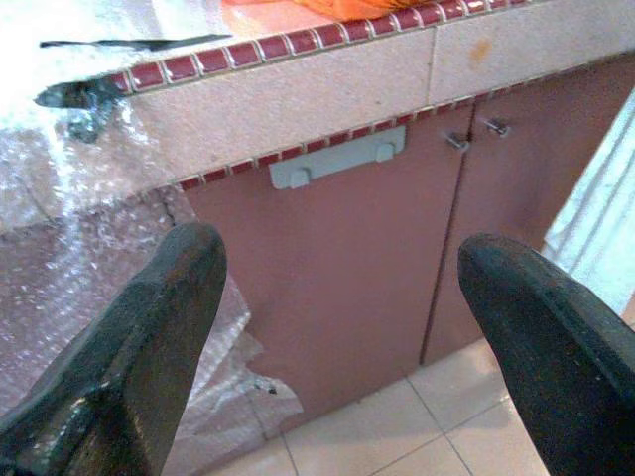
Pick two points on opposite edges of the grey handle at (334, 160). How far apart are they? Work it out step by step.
True size ≈ 14.9 cm
Edges: (270, 180), (405, 138)
Apparent size = sqrt((405 - 270)^2 + (180 - 138)^2) = 141 px
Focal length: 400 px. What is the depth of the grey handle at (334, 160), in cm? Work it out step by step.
Distance = focal length * true size / apparent size = 400 * 14.9 / 141 = 42.3 cm
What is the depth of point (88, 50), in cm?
25.8
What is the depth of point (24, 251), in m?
0.276
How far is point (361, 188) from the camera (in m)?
0.447
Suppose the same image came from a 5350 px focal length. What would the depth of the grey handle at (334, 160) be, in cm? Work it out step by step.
Distance = focal length * true size / apparent size = 5350 * 14.9 / 141 = 565.4 cm
